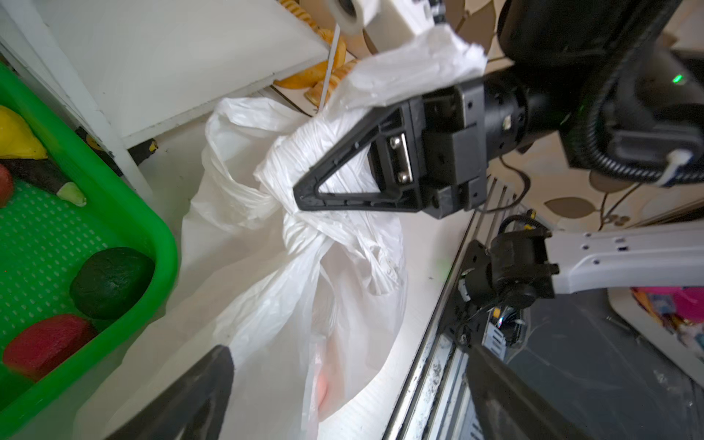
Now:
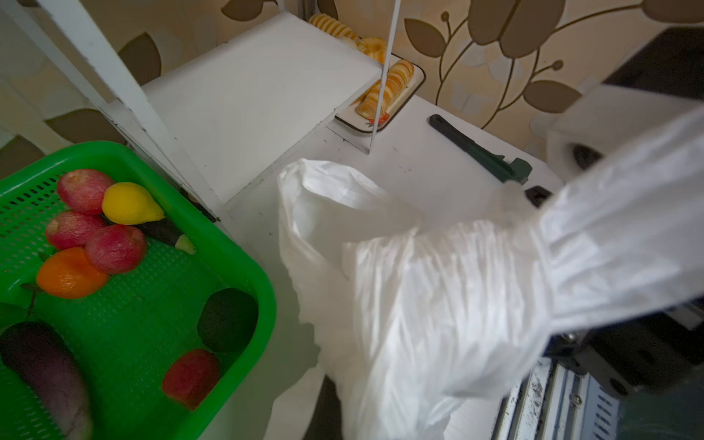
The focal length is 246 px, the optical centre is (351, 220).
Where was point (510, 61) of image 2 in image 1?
hidden
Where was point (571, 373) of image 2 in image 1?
[466, 355]
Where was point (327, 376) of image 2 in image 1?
moved
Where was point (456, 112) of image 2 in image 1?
hidden
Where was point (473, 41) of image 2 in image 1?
hidden
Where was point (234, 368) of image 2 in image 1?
[108, 330]
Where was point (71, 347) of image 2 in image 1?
out of view
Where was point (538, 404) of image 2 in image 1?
[436, 382]
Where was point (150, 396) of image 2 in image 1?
out of view
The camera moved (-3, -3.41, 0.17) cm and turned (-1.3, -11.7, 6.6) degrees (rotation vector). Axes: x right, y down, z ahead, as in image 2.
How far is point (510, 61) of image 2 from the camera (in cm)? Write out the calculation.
In image 1: hidden, so can't triangulate
Estimated depth ≈ 49.1 cm
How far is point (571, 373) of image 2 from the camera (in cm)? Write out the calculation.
In image 1: (466, 355)
Lens distortion: small, but non-square pixels can throw off triangulation
Estimated depth ≈ 33.5 cm
